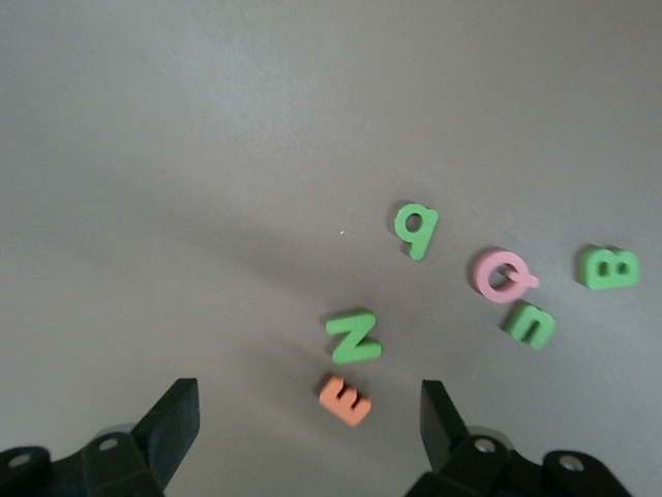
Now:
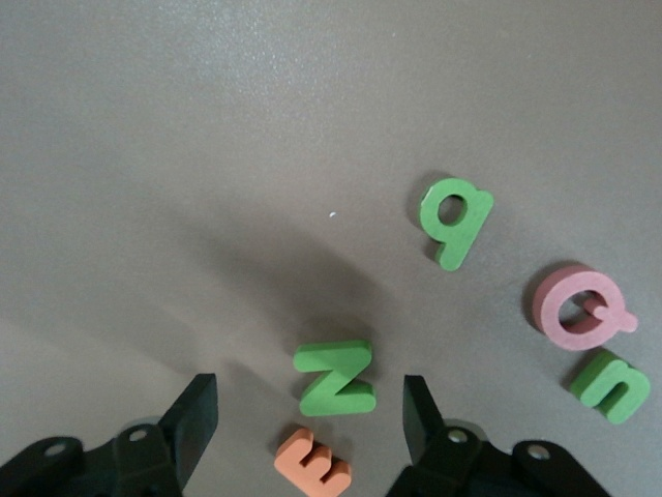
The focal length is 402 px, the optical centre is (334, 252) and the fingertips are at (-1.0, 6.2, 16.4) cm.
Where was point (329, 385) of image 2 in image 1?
[350, 341]
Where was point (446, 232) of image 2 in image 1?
[412, 236]
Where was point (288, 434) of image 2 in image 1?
[326, 379]
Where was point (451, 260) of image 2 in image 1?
[417, 253]
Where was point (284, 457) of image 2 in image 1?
[325, 395]
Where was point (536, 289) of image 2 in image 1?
[473, 266]
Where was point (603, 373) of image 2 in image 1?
[523, 315]
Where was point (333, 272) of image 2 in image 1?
[345, 268]
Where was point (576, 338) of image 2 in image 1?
[502, 294]
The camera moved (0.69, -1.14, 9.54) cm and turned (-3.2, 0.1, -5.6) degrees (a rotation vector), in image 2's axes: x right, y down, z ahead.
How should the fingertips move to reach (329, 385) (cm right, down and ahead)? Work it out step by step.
Same point in image 1: (350, 341)
Lens distortion: small
Without the rotation = (350, 341) rotated by (3.2, -0.1, 5.6) degrees = (342, 319)
Parallax in y = 319 − 385 = -66 px
Pixels from centre = 319 − 252 = 67 px
Depth = (focal length × move down − pixels from centre × move ahead) / parallax = (402 × (-1.14) − 67 × 9.54) / (-66) = (-458.28 − 639.18) / (-66) = -1097.46 / (-66) = 16.6 cm
Right of the camera = (x − centre x) × depth / focal length = (329 − 334) × 16.6 / 402 = -0.2 cm
Down from the camera = (y − centre y) × depth / focal length = (385 − 252) × 16.6 / 402 = 5.5 cm
From the fingertips = (right, down, depth) − fingertips = (-0.2, 5.5, 16.6) − (-1.0, 6.2, 16.4) = (0.8, -0.7, 0.2) cm
Between the fingers? yes
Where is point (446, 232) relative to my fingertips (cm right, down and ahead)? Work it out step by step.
Same point in image 1: (412, 236)
Lens distortion: small
Without the rotation = (412, 236) rotated by (3.2, -0.1, 5.6) degrees = (414, 221)
Parallax in x = 414 − 446 = -32 px
Pixels from centre = 414 − 334 = 80 px
Depth = (focal length × move right − pixels from centre × move ahead) / parallax = (402 × 0.69 − 80 × 9.54) / (-32) = (277.38 − 763.2) / (-32) = -485.82 / (-32) = 15.2 cm
Right of the camera = (x − centre x) × depth / focal length = (446 − 334) × 15.2 / 402 = 4.2 cm
Down from the camera = (y − centre y) × depth / focal length = (232 − 252) × 15.2 / 402 = -0.8 cm
From the fingertips = (right, down, depth) − fingertips = (4.2, -0.8, 15.2) − (-1.0, 6.2, 16.4) = (5.2, -7.0, -1.2) cm
Between the fingers? no
